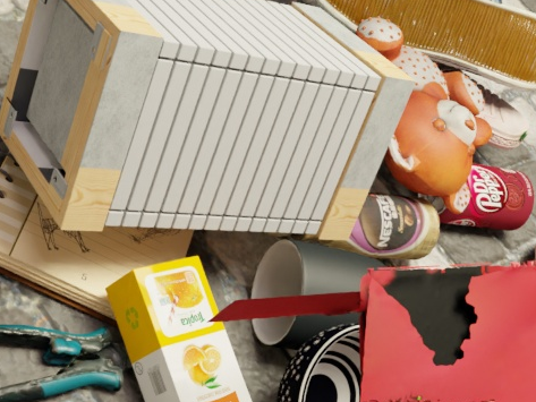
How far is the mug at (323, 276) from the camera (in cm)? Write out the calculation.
Opposite edges: (257, 265), (384, 265)
Physical size ~ 10.4 cm
Apparent size = 384 - 257 = 127 px
Focal length ~ 1040 px
Depth = focal length * physical size / apparent size = 1040 * 10.4 / 127 = 85.2 cm
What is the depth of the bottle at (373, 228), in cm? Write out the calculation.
Opposite edges: (321, 243), (438, 216)
Physical size ~ 10.7 cm
Apparent size = sqrt((438 - 321)**2 + (243 - 216)**2) = 120 px
Depth = focal length * physical size / apparent size = 1040 * 10.7 / 120 = 92.7 cm
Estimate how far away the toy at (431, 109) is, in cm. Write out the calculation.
Opposite edges: (387, 19), (427, 195)
Physical size ~ 16.9 cm
Apparent size = sqrt((427 - 387)**2 + (195 - 19)**2) = 180 px
Depth = focal length * physical size / apparent size = 1040 * 16.9 / 180 = 97.6 cm
